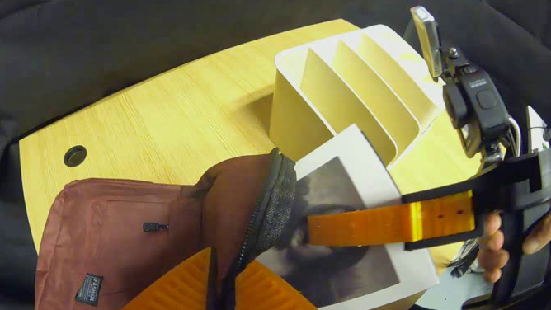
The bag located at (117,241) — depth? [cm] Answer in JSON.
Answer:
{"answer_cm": 28.8}
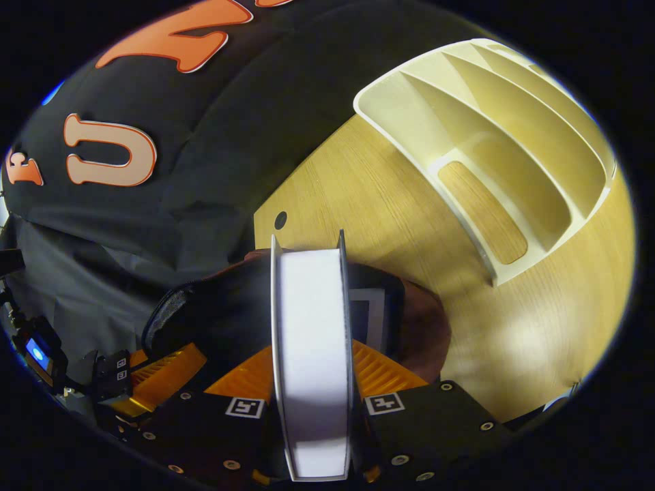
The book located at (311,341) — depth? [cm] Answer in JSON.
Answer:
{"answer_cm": 9.5}
